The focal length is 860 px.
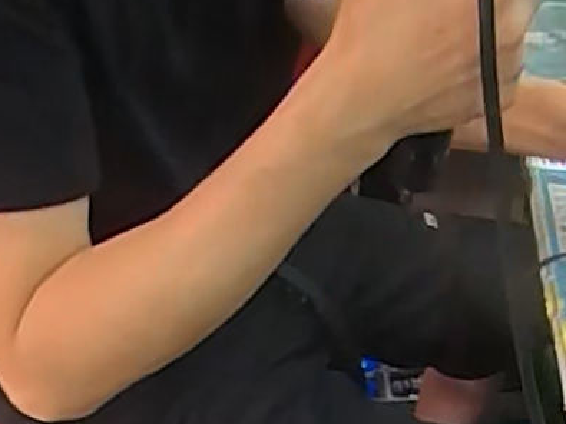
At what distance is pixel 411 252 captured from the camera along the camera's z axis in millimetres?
916

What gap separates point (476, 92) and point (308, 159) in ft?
0.296

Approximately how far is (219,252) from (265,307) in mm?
321

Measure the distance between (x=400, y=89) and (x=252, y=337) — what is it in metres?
0.382

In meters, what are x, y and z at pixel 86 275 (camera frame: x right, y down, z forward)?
(-0.106, 0.036, 0.485)

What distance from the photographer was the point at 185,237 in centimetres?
46.6

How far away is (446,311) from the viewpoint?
88.7 centimetres

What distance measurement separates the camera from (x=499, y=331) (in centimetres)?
88.8

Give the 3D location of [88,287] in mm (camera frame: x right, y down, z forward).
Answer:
(-105, 42, 482)

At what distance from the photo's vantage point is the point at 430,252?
92.1 cm

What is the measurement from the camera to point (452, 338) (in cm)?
88.9

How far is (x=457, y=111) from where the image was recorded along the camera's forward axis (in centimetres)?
43.6

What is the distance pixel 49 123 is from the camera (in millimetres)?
476

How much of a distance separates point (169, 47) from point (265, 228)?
24.1cm

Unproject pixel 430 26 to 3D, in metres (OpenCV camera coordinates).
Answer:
(0.072, -0.088, 0.416)

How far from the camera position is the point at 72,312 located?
19.01 inches
